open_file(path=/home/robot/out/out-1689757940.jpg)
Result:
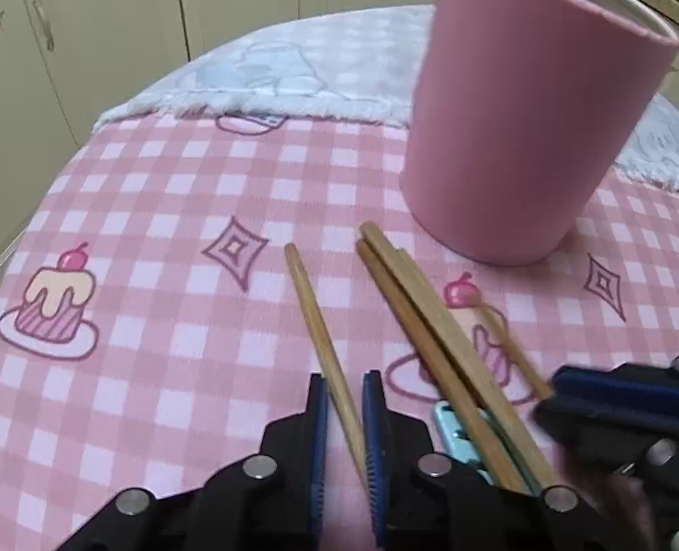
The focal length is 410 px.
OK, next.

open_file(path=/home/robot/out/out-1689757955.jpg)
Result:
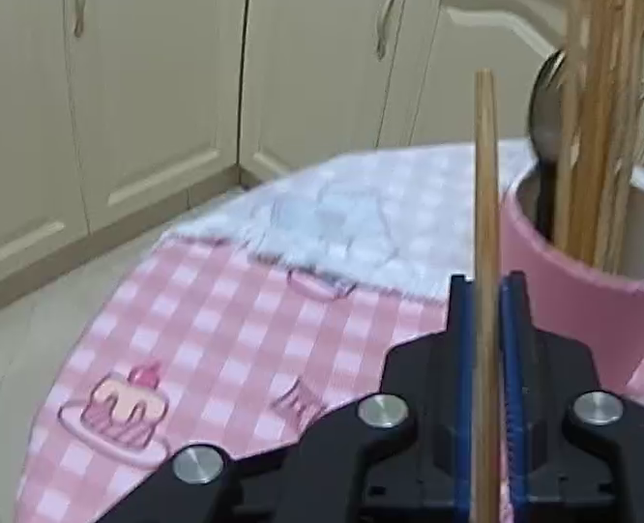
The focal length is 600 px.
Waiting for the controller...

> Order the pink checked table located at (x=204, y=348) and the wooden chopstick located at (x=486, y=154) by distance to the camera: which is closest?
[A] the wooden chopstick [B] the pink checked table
A
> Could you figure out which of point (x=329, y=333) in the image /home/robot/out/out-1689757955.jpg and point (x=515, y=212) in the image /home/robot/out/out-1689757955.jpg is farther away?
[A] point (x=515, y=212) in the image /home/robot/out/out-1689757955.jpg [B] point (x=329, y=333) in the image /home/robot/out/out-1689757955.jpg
B
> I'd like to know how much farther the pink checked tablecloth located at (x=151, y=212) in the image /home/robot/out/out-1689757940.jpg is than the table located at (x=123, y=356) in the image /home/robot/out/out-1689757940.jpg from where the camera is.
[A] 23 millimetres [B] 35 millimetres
B
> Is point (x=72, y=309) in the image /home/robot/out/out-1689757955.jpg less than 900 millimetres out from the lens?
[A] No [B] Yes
A
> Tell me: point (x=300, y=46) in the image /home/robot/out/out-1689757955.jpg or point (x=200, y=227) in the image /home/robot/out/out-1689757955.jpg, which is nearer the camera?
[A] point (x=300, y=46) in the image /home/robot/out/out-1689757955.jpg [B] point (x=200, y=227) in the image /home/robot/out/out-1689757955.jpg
B
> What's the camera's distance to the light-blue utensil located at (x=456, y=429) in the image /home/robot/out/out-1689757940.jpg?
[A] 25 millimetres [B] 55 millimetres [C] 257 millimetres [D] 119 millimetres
D
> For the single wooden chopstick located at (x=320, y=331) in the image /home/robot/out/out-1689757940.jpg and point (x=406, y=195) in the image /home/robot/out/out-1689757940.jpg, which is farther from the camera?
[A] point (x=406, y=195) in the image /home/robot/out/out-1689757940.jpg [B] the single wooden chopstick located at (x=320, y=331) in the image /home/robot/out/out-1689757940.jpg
A
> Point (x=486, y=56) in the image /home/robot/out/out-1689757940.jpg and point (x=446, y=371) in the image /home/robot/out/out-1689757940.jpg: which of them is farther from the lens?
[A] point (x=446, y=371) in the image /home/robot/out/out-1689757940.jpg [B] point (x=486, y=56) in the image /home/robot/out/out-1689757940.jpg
A
